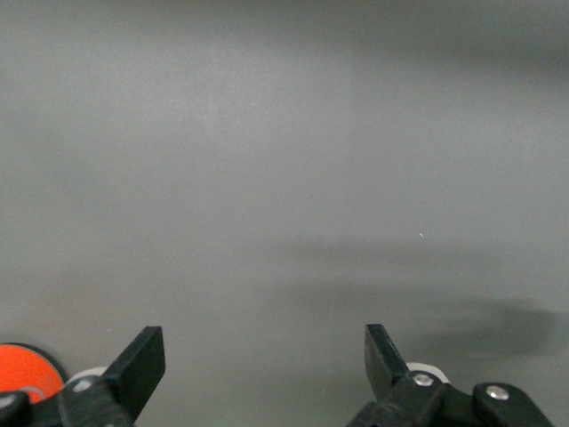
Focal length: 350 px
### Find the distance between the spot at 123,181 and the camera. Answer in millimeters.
The spot at 123,181 sits about 541 mm away.

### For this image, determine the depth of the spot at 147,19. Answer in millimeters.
It's roughly 500 mm from the lens.

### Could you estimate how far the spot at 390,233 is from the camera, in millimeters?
I'd estimate 561 mm.

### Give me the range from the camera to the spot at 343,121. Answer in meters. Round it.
0.53 m.

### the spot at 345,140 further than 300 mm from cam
yes

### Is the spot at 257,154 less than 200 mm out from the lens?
no

